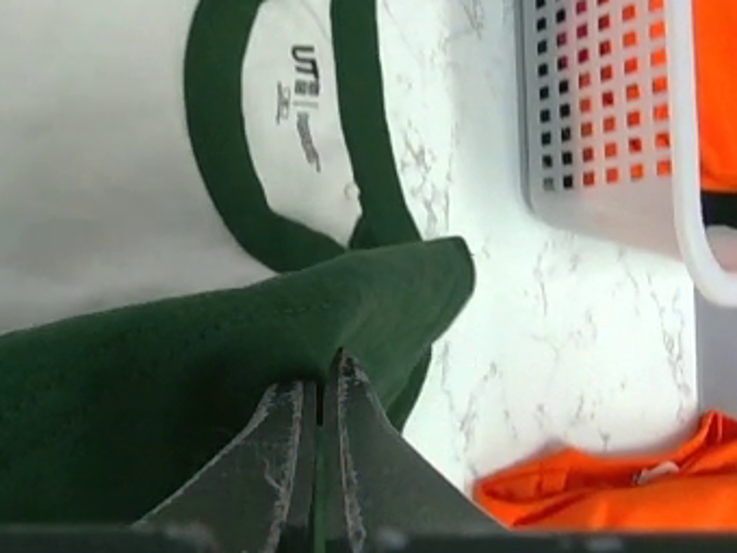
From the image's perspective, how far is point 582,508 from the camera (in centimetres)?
39.6

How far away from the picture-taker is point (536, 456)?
41.5cm

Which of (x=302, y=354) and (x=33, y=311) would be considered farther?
(x=33, y=311)

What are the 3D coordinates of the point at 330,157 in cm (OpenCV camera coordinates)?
(-1.5, -4.8, 33.8)

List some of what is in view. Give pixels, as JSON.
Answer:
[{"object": "green sleeve", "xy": [79, 408]}]

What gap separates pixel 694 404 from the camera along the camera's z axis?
19.79 inches

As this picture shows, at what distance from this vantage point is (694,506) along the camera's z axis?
450 millimetres

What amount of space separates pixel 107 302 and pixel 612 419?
28.4cm

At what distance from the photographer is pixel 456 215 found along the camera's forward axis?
1.259ft

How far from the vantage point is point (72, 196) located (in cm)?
27.3

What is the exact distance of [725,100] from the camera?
432 mm

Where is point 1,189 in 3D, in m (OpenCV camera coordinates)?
(-0.115, -0.027, 0.259)

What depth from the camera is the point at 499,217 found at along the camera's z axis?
401 mm

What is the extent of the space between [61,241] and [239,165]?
0.071 m

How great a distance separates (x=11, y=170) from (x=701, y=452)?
397 millimetres

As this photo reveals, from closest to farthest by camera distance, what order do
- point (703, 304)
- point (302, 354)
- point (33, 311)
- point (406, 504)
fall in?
point (406, 504) < point (302, 354) < point (33, 311) < point (703, 304)

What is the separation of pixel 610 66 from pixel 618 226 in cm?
6.6

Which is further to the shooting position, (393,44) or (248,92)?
(393,44)
